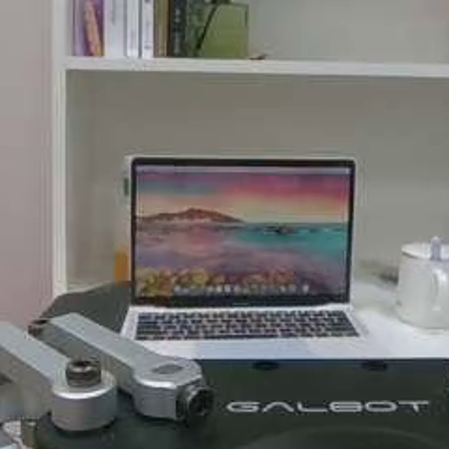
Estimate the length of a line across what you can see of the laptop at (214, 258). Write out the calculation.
Real size ≈ 29.4 cm
Edges: (131, 258), (350, 258)
Size in pixels = 350 − 131 = 219 px
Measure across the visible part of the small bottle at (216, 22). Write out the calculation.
Real size ≈ 7.5 cm
Edges: (199, 22), (247, 22)
Size in pixels = 247 − 199 = 48 px
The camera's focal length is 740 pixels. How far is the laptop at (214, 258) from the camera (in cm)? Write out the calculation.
Depth = focal length × real size / size in pixels = 740 × 29.4 / 219 = 99.3 cm
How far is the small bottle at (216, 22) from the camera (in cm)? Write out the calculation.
Depth = focal length × real size / size in pixels = 740 × 7.5 / 48 = 115.6 cm
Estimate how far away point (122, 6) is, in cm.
106.2
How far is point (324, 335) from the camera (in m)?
0.896
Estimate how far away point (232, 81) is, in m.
1.267
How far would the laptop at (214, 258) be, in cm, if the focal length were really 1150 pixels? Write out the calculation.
Depth = focal length × real size / size in pixels = 1150 × 29.4 / 219 = 154.4 cm
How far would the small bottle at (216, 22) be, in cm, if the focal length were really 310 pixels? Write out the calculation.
Depth = focal length × real size / size in pixels = 310 × 7.5 / 48 = 48.4 cm
